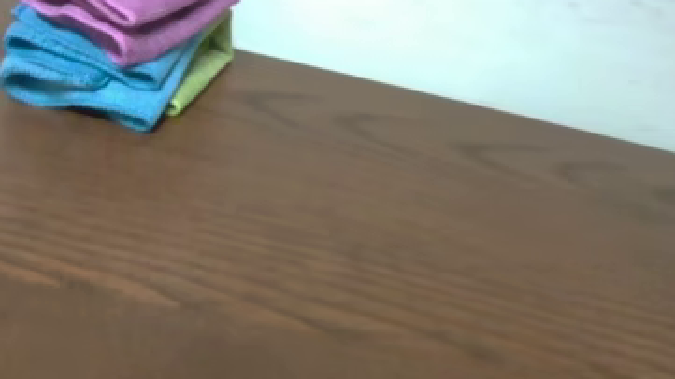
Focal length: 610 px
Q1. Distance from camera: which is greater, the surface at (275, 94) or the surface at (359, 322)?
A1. surface at (275, 94)

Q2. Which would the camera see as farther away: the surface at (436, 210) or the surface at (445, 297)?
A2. surface at (436, 210)

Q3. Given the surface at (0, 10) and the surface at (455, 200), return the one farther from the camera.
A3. surface at (0, 10)

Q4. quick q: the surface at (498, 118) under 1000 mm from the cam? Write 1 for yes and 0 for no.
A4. 1

